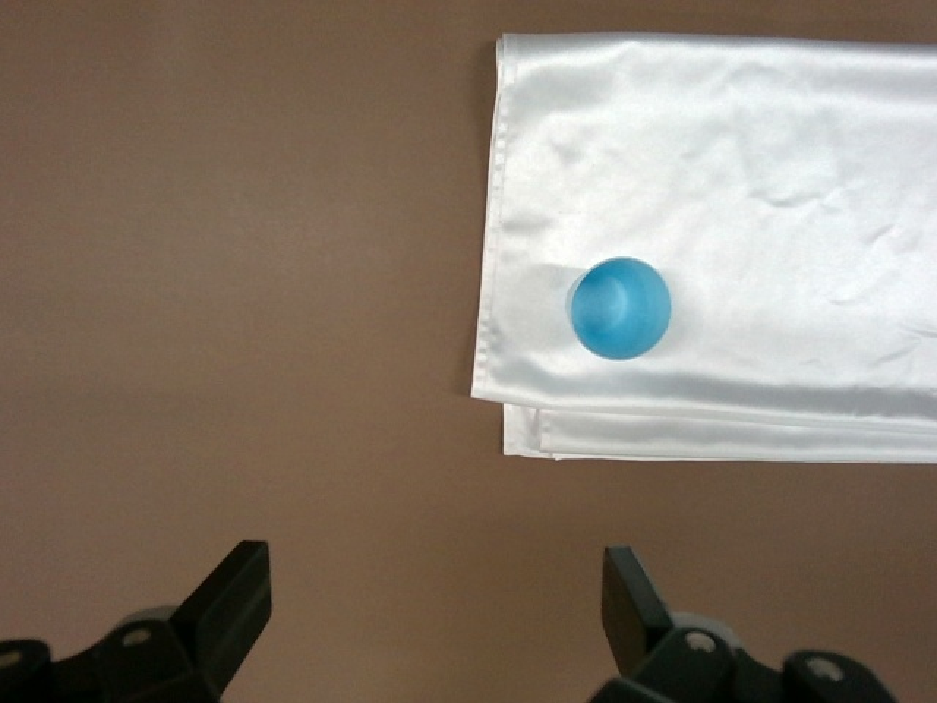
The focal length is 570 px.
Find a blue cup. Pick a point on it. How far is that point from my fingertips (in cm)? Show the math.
Where the fingertips would meet: at (437, 572), depth ≈ 16.4 cm
Blue cup: at (630, 308), depth ≈ 43.4 cm
Ahead = object depth − fingertip depth = 43.4 − 16.4 = 27.0 cm
Right of the fingertips ≈ 13.0 cm
Down from the fingertips ≈ -10.0 cm
Straight-line distance = √(ahead² + right² + down²) = √(27.0² + 13.0² + (-10.0)²) = 31.6 cm
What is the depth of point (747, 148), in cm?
48.1
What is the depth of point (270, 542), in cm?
52.9
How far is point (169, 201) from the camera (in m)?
0.490
